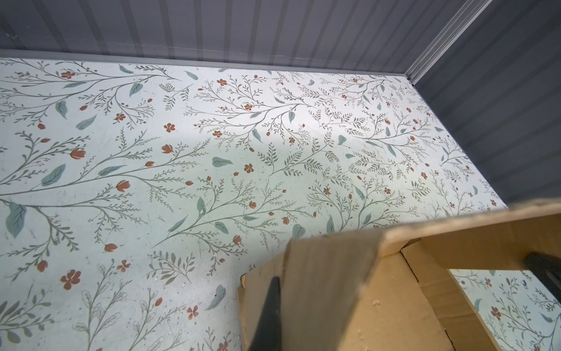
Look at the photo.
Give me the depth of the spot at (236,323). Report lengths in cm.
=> around 22.9 cm
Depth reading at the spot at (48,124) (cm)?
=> around 27.0 cm
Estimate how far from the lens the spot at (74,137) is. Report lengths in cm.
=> around 27.3 cm
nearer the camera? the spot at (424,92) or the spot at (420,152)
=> the spot at (420,152)
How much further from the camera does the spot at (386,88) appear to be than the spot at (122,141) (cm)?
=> around 29.4 cm
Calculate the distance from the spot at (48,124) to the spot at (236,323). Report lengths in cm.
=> around 35.3 cm
